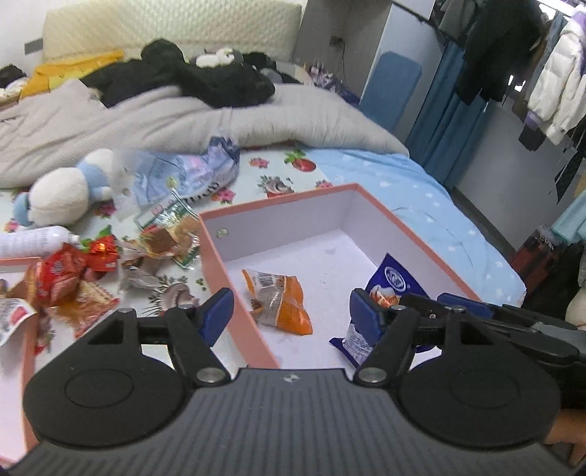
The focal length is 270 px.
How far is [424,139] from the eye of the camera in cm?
224.0

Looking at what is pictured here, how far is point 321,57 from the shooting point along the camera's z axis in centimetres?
189.0

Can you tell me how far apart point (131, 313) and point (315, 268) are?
0.42 metres

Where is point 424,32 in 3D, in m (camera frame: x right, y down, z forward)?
(1.016, -1.537, 1.521)

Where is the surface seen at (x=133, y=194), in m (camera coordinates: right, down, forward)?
(-0.324, -0.072, 0.485)

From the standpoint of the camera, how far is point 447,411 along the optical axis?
42mm

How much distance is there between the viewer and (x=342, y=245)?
1.804 ft

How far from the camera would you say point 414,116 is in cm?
219.8

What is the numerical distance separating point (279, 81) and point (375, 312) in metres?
1.35

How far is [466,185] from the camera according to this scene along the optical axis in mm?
2092

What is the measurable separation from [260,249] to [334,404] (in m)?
0.44

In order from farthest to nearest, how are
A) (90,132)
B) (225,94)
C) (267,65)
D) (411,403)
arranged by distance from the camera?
(267,65) → (225,94) → (90,132) → (411,403)

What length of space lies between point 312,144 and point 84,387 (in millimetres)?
841

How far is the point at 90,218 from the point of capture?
0.44m

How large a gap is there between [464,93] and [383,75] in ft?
2.15

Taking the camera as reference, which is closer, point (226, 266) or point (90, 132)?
point (226, 266)

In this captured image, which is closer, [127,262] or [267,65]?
[127,262]

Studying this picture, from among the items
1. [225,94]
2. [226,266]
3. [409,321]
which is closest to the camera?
[409,321]

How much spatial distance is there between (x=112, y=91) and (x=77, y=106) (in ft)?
0.46

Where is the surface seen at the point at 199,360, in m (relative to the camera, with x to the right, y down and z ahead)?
(-0.025, 0.035, 0.065)

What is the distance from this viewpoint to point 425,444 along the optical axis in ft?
0.12

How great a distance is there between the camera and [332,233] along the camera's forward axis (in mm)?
569
